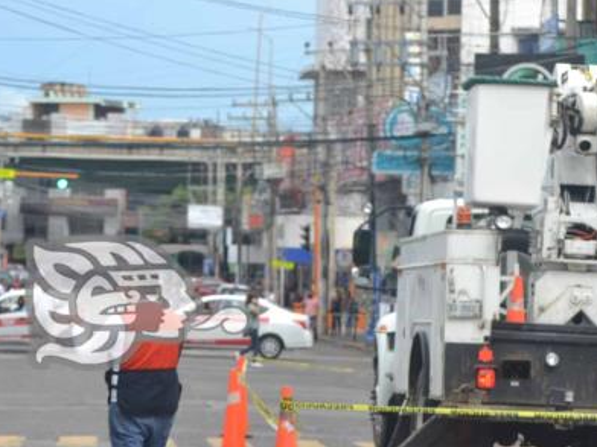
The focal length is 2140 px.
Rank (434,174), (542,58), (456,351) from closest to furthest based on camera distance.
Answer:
(456,351)
(542,58)
(434,174)

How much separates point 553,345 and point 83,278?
7.06 m

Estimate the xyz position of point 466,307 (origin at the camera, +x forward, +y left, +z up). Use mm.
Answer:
(19945, -1562, -785)

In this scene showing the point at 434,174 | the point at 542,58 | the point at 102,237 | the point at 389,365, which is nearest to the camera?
the point at 102,237

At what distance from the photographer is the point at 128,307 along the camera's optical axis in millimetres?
14529

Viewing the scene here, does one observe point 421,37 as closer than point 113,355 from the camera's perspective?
No

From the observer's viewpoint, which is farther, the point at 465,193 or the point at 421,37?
the point at 421,37

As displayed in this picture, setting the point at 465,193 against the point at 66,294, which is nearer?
the point at 66,294

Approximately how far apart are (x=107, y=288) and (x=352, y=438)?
47.5ft

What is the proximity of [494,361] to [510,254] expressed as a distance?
1320 millimetres

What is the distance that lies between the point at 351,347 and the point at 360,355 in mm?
6626

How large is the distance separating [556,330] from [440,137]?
155 ft

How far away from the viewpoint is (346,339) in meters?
77.8

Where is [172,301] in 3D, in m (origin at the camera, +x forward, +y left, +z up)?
(14.71, 0.86, -0.54)

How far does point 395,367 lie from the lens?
23.5 metres

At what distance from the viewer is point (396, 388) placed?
23414mm

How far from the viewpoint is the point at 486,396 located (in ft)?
65.6

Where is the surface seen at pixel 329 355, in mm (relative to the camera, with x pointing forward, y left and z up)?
(63053, -918, -3874)

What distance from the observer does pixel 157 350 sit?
14.6 m

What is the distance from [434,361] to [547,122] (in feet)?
8.55

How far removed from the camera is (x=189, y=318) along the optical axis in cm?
1486

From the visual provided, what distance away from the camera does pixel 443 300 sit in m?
20.1

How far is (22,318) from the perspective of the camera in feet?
183
